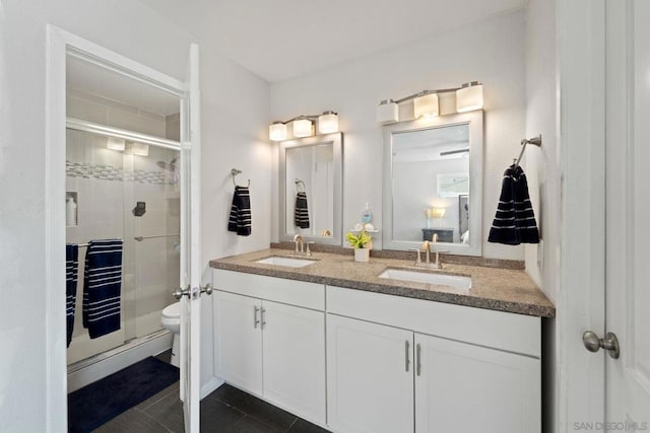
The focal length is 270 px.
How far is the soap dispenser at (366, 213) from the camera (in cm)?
206.3
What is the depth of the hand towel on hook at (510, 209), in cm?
126.5
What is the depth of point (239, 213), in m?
2.105
